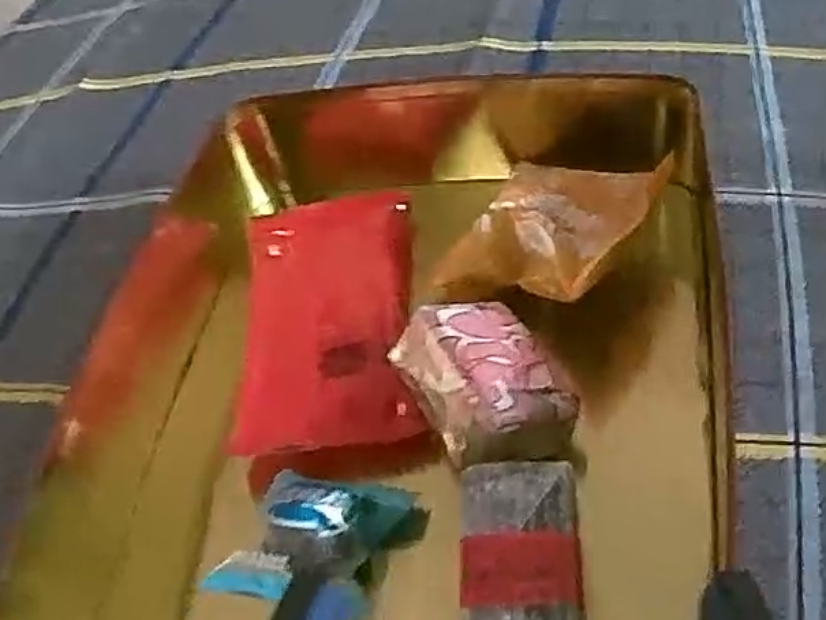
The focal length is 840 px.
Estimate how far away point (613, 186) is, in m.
0.27
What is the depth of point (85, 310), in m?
0.31
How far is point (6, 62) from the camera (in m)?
0.48
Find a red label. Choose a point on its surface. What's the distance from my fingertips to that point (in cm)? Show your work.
Where the fingertips would meet: at (520, 596), depth ≈ 13.1 cm
Red label: at (529, 568), depth ≈ 18.3 cm
Ahead = object depth − fingertip depth = 18.3 − 13.1 = 5.2 cm
Right of the fingertips ≈ 0.2 cm
Down from the fingertips ≈ 0.7 cm
Total distance = √(ahead² + right² + down²) = √(5.2² + 0.2² + 0.7²) = 5.3 cm
